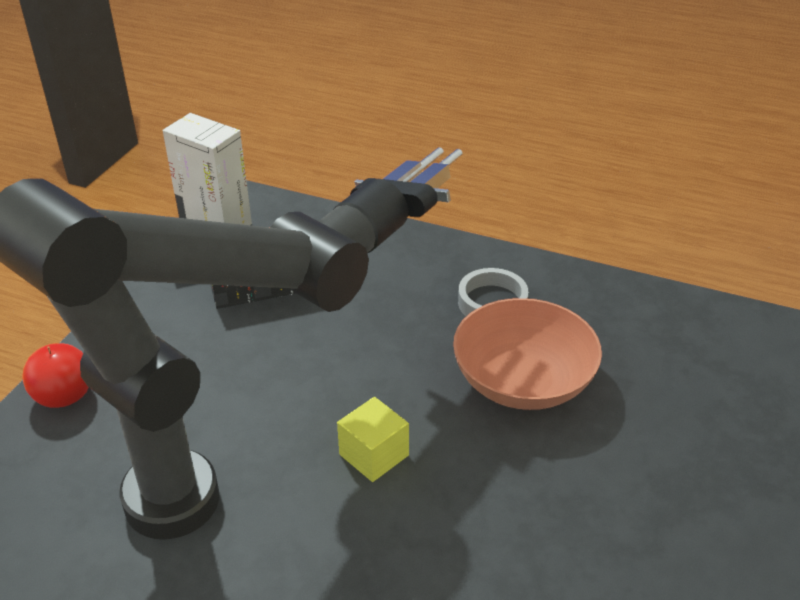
In camera coordinates, the box at 207,170 has a depth of 1.34m.
The z-distance from the camera to the bowl at 527,353 is 1.22m.
Looking through the camera, the surface at 9,275 is about 2.47m away.
The distance separating the bowl at 527,353 and the surface at 374,269 is roughly 0.27m.
